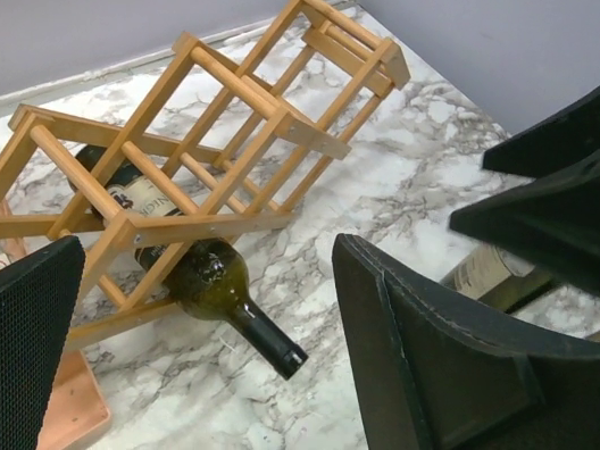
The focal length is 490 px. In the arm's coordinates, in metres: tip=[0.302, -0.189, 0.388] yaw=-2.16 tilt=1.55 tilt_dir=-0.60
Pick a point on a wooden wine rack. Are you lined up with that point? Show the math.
Wooden wine rack: pixel (214, 225)
Spot straight below the gripper: below the image
Error right in the image ~ 0.027 m
Error up in the image ~ 0.145 m
Image right, in the arm's axes = (cos(yaw), sin(yaw)) = (cos(-2.16), sin(-2.16)) = (-0.556, -0.831)
Image up, in the arm's axes = (-sin(yaw), cos(yaw)) = (0.831, -0.556)
Move = error right * image right + error up * image up = 0.027 * (-0.556, -0.831) + 0.145 * (0.831, -0.556) = (0.105, -0.103) m
Target = tip + move = (0.302, -0.189) + (0.105, -0.103) = (0.407, -0.292) m
Length of the move = sqrt(0.105**2 + (-0.103)**2) = 0.147 m
Lined up (within 0.02 m)? 0.147 >= 0.02, so no
